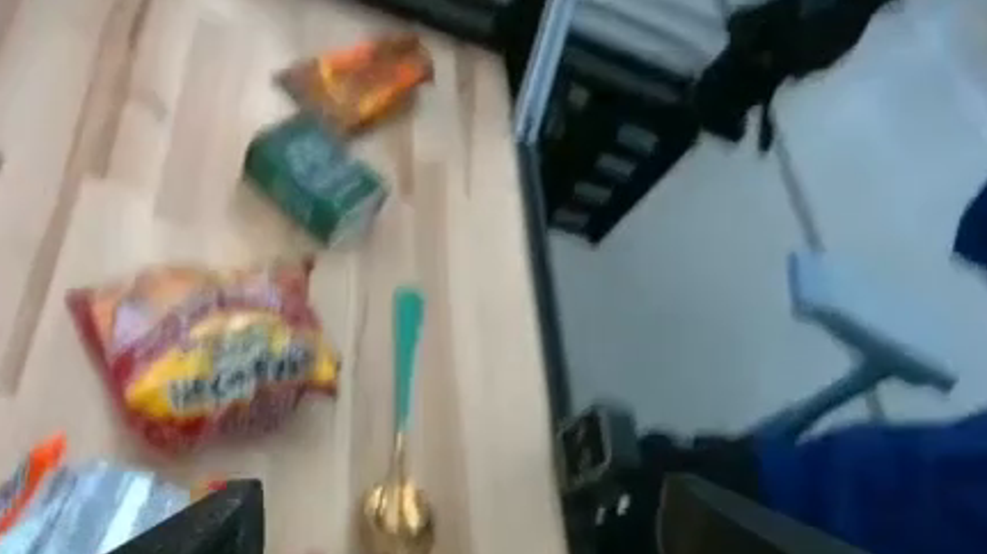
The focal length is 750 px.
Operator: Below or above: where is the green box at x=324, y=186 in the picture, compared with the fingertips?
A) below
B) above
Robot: B
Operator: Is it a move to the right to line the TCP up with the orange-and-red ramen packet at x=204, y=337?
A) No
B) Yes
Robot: A
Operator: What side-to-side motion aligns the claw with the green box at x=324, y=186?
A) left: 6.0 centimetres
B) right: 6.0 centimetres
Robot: A
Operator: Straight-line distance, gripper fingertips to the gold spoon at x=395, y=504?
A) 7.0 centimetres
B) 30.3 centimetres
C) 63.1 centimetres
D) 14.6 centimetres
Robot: B
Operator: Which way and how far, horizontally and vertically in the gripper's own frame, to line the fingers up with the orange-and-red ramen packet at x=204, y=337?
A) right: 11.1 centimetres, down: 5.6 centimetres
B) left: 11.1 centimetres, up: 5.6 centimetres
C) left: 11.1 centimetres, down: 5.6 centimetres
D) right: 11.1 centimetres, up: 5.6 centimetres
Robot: C
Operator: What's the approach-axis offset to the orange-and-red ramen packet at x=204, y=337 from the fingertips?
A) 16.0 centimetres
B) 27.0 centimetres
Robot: B
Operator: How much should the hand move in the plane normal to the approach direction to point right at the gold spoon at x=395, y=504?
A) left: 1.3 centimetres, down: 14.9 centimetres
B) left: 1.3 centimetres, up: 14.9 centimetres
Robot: A
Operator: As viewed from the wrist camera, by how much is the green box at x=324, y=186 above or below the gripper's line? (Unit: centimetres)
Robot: Up: 0.8 centimetres
